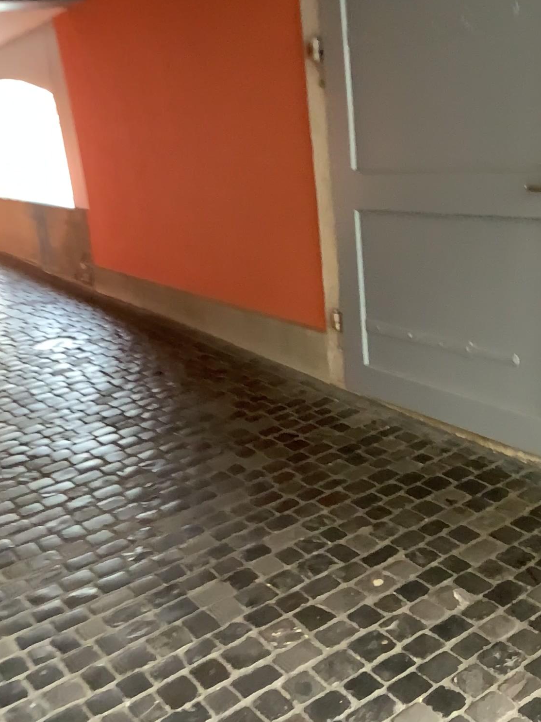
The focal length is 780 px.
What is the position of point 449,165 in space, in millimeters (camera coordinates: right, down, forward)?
(650, -710, 2820)

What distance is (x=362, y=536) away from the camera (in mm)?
2517

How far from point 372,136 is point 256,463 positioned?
1384 millimetres

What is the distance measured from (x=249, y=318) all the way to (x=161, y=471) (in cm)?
143

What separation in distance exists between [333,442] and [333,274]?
827 mm

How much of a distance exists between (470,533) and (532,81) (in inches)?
56.8

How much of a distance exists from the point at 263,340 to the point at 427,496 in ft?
5.62

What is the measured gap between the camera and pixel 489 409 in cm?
296

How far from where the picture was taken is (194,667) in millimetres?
2009

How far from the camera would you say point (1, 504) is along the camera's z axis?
293cm

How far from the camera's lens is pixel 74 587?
2389 millimetres

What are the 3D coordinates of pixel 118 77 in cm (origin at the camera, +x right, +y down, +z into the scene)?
(-96, -178, 494)

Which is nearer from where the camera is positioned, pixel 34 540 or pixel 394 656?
pixel 394 656

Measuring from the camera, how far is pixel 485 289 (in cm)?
283

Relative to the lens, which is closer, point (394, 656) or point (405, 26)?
point (394, 656)

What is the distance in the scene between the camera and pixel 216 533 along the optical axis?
103 inches

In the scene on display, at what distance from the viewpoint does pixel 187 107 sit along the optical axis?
4.29m

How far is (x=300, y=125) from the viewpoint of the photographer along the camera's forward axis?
139 inches

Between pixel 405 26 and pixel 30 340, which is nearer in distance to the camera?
pixel 405 26

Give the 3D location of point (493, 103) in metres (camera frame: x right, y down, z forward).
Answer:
(0.74, -0.86, 2.59)

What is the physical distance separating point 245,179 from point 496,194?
1.65 m

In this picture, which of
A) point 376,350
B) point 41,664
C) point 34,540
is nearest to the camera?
point 41,664

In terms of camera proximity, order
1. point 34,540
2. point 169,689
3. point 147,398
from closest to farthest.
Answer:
point 169,689 < point 34,540 < point 147,398
